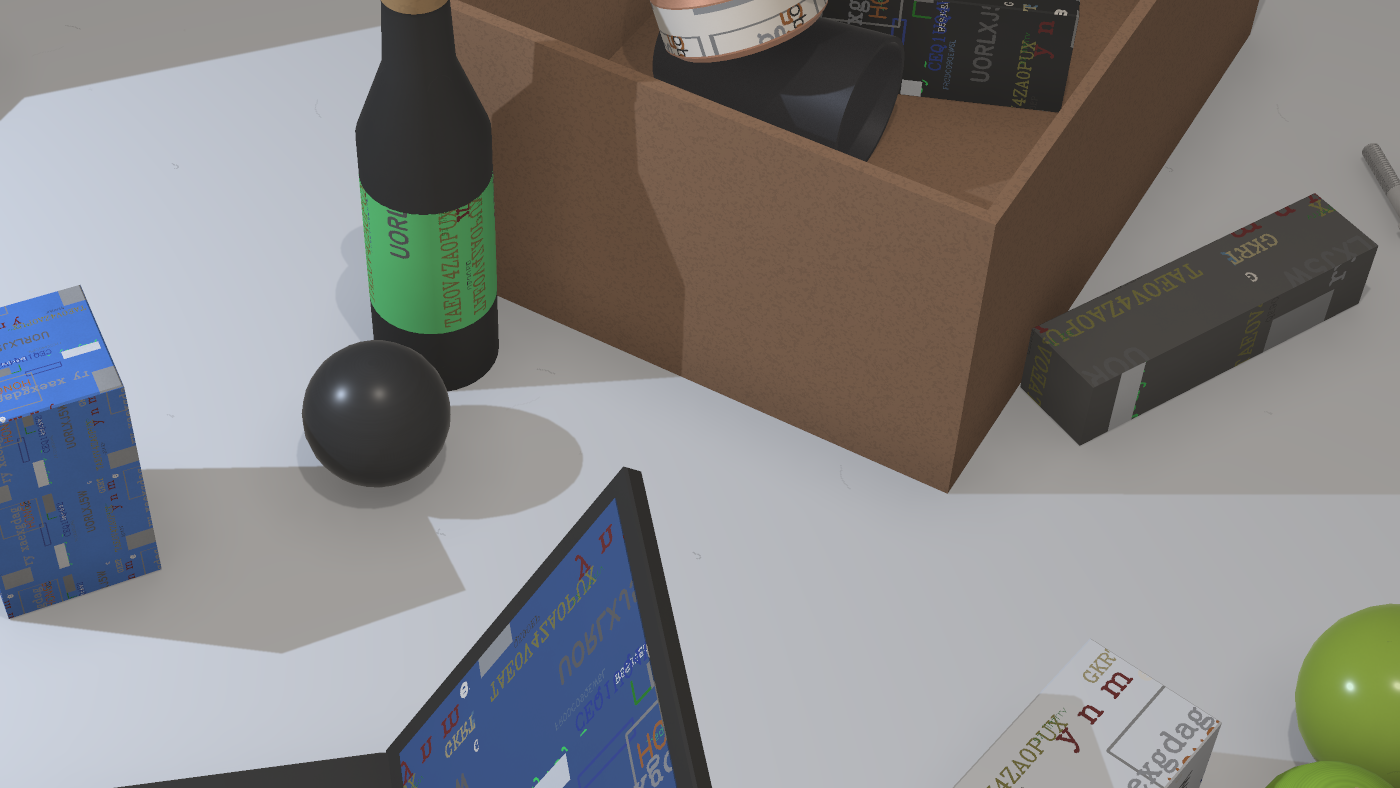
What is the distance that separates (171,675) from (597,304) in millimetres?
272

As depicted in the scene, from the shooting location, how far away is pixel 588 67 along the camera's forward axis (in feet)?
3.369

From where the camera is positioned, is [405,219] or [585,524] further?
[405,219]

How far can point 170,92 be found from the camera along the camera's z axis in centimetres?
126.1

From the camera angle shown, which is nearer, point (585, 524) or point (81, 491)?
point (585, 524)

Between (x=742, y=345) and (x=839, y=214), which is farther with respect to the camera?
(x=742, y=345)

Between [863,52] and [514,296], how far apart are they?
0.213 metres

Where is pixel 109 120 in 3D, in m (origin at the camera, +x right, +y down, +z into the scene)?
(-0.312, -0.145, 1.244)

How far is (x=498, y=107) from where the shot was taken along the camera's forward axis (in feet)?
3.524

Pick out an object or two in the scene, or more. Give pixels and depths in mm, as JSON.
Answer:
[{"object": "box", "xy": [1196, 317], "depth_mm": 1115}]

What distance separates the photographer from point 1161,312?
1.116 m

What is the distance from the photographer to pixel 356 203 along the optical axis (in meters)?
1.207

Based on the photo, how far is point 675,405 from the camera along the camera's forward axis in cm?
112.0

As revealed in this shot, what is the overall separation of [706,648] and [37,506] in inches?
11.39

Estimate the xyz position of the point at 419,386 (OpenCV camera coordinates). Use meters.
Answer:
(-0.124, -0.003, 1.042)

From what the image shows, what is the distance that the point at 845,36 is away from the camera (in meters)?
1.188

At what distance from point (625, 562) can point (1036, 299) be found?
328 millimetres

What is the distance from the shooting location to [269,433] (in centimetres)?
109.8
